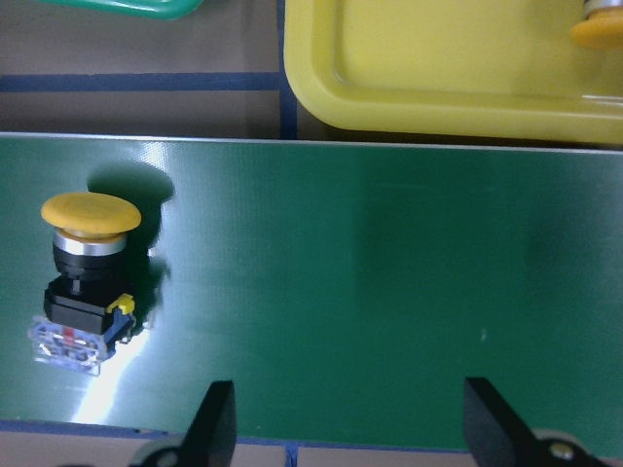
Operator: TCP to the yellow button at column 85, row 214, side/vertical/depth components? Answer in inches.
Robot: 4.4 in to the left, 2.4 in up, 1.7 in forward
